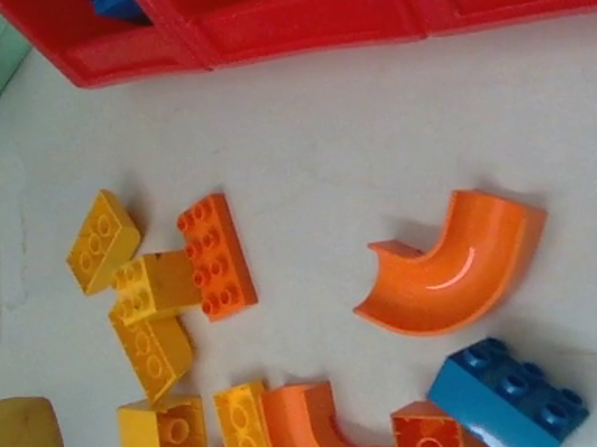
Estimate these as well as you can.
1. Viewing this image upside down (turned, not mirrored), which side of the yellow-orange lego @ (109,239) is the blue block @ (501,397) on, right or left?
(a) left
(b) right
a
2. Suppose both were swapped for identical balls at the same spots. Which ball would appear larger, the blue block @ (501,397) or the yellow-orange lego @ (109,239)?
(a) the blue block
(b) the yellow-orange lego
a
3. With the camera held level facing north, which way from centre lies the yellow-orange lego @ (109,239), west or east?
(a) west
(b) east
a
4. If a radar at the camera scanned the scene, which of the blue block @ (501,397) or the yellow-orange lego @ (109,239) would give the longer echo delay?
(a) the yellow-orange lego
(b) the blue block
a
